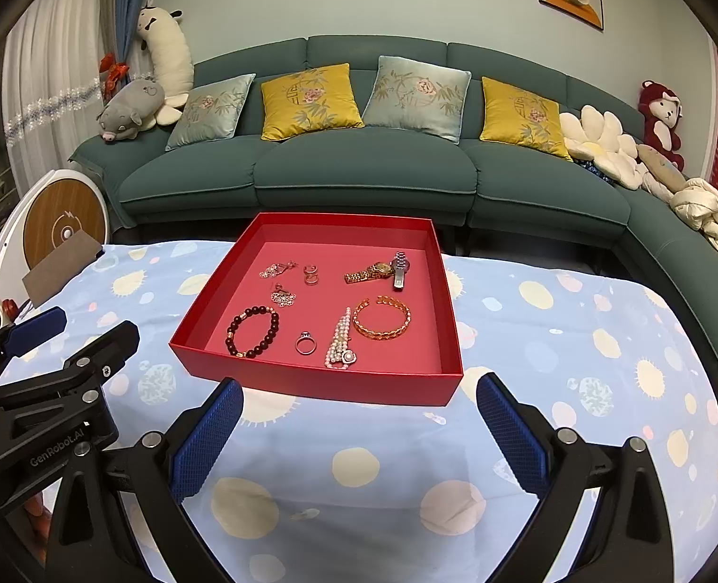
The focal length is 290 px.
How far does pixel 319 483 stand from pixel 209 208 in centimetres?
102.4

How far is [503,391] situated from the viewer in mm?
91

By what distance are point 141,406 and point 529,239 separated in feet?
4.708

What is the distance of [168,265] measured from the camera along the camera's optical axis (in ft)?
1.240

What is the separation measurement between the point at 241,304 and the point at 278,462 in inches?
7.35

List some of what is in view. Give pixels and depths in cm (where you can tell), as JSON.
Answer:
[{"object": "ring", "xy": [305, 344]}, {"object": "gold bangle", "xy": [382, 318]}, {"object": "pearl bracelet", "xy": [340, 344]}, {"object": "dark bead bracelet", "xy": [252, 331]}, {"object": "brown card", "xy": [60, 271]}, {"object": "gold watch", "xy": [375, 271], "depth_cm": 34.9}]

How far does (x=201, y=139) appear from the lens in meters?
1.066

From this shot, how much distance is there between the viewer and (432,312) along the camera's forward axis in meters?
0.310

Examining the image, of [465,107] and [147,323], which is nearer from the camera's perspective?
[147,323]

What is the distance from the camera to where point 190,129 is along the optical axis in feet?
3.444

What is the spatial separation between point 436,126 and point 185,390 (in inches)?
46.75

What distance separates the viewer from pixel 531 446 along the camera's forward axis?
6.4 centimetres

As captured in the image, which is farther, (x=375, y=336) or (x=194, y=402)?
(x=375, y=336)

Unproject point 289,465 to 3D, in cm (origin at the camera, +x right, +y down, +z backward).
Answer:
(-5.2, 13.1, -18.7)

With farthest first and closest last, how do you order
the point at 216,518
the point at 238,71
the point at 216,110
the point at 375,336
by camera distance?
the point at 238,71, the point at 216,110, the point at 375,336, the point at 216,518

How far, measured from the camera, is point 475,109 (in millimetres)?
1048

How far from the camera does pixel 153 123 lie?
0.993 m

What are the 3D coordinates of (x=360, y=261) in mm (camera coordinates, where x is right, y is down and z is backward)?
(2, -39, -379)
